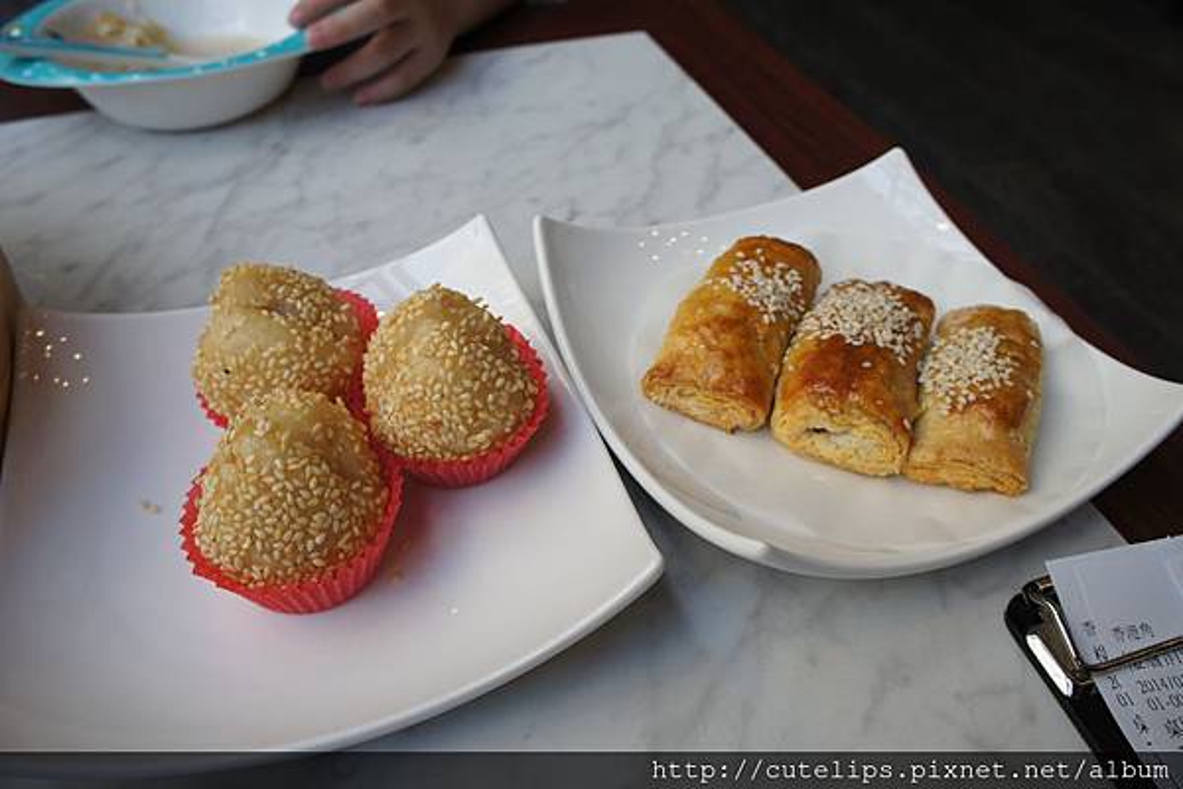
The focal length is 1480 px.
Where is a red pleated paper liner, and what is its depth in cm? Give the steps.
Position in the image: (308, 588)
Endpoints: (194, 571), (385, 551)
Size in the image = sqrt((385 - 194)**2 + (571 - 551)**2) = 192 px
True size ~ 5.0 cm
Depth = focal length * true size / size in the image = 1480 * 5.0 / 192 = 38.5 cm
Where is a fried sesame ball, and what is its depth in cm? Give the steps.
Position in the image: (290, 490)
Endpoints: (229, 574), (347, 411)
Size in the image = sqrt((347 - 229)**2 + (574 - 411)**2) = 201 px
True size ~ 5.2 cm
Depth = focal length * true size / size in the image = 1480 * 5.2 / 201 = 38.3 cm
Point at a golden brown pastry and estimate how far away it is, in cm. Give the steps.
Position in the image: (734, 334)
Endpoints: (685, 415), (789, 243)
Size in the image = sqrt((789 - 685)**2 + (415 - 243)**2) = 201 px
True size ~ 6.2 cm
Depth = focal length * true size / size in the image = 1480 * 6.2 / 201 = 45.7 cm
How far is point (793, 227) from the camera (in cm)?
51.1
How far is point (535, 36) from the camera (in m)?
0.668
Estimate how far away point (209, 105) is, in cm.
58.1
